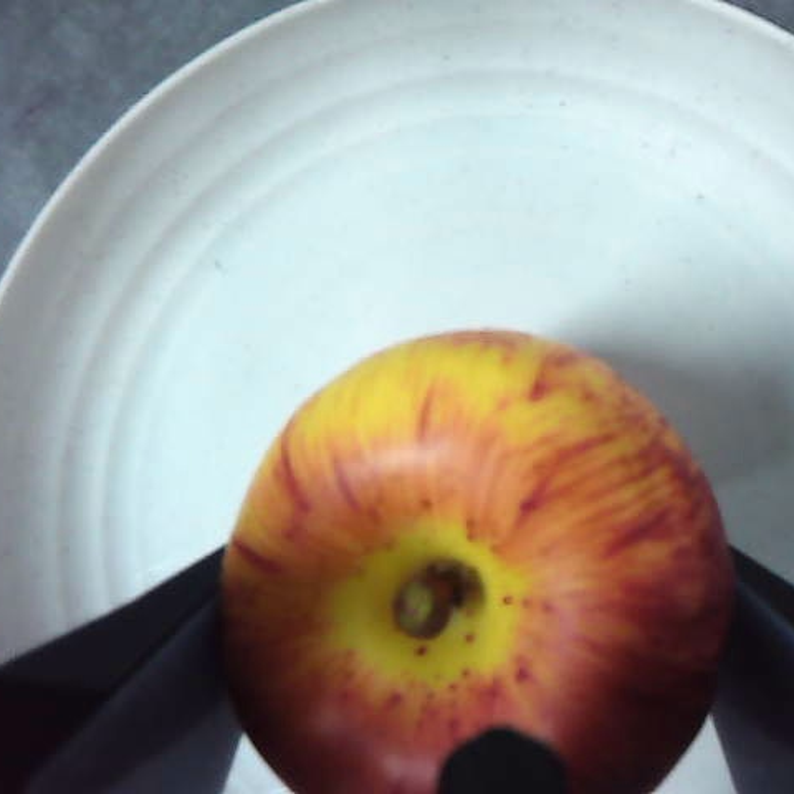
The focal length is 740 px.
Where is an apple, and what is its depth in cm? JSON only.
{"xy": [477, 545], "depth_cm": 8.3}
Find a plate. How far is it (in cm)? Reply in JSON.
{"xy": [654, 186], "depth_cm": 14.8}
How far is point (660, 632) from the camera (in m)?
0.081
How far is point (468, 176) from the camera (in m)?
0.155
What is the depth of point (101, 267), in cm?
15.4
